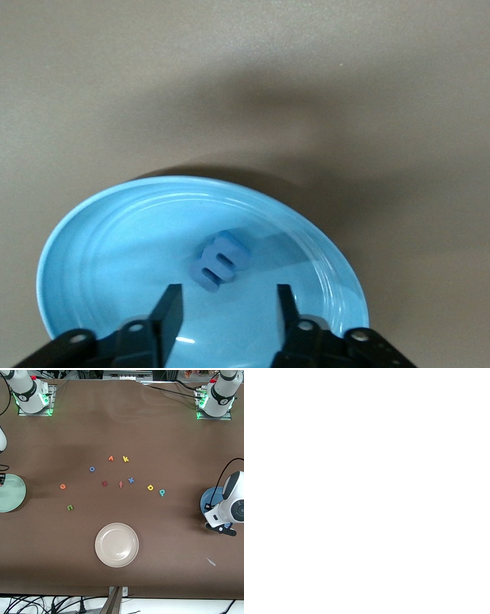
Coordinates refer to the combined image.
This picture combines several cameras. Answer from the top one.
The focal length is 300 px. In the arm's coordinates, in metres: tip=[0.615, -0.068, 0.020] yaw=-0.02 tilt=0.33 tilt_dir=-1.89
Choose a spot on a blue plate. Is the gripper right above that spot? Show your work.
Blue plate: at (100, 253)
Spot straight below the gripper: (233, 276)
Offset right in the picture ≈ -0.080 m
Offset up in the picture ≈ 0.016 m
Picture right, in the arm's axes = (cos(yaw), sin(yaw)) = (cos(-0.02), sin(-0.02)) = (1.000, -0.020)
Picture up, in the arm's axes = (-sin(yaw), cos(yaw)) = (0.020, 1.000)
Move = offset right × picture right + offset up × picture up = -0.080 × (1.000, -0.020) + 0.016 × (0.020, 1.000) = (-0.080, 0.018) m
Goal = tip + move = (0.615, -0.068) + (-0.080, 0.018) = (0.535, -0.050) m
Distance to move = √((-0.080)² + 0.018²) = 0.082 m
Lined up (within 0.02 m)? 0.082 ≥ 0.02, so no
